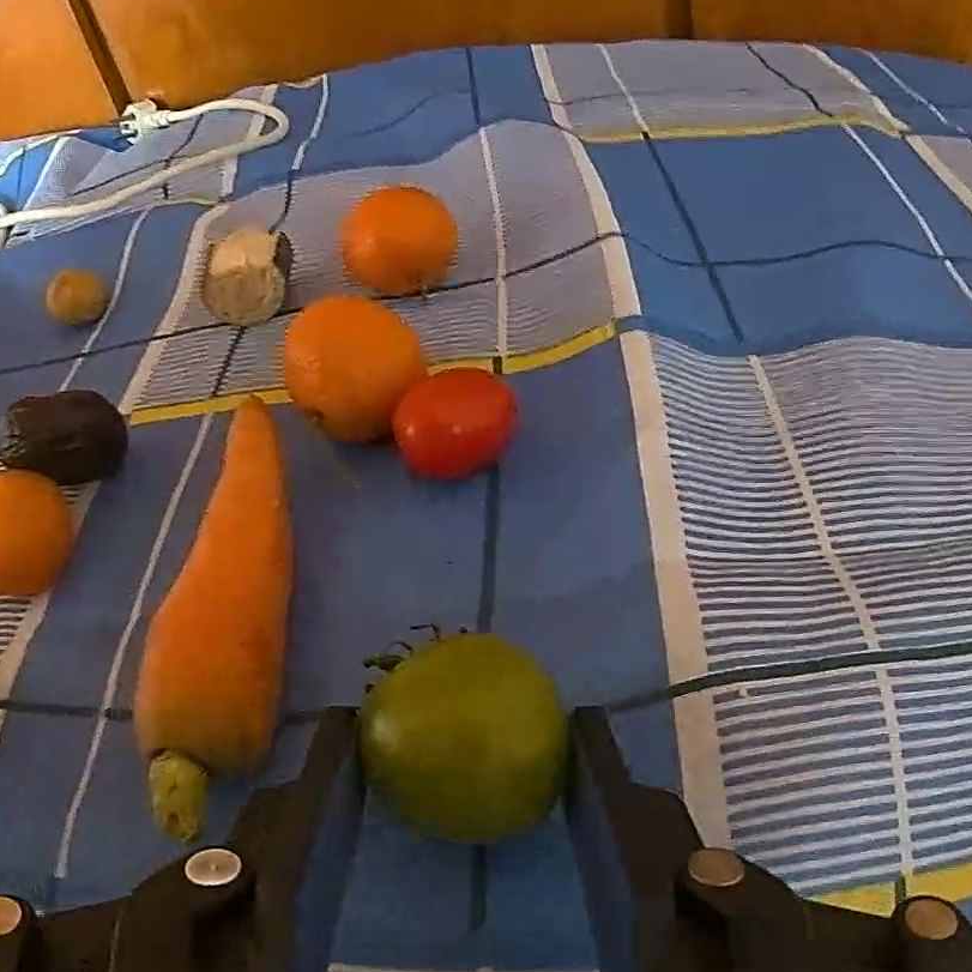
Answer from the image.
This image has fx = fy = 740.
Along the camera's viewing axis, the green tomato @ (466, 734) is 10.7 cm out.
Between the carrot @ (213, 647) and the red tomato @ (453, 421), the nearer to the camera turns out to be the carrot.
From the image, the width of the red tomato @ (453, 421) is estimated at 3.0 cm.
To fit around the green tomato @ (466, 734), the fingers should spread 3.2 cm.
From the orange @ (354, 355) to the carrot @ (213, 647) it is 8.2 cm.
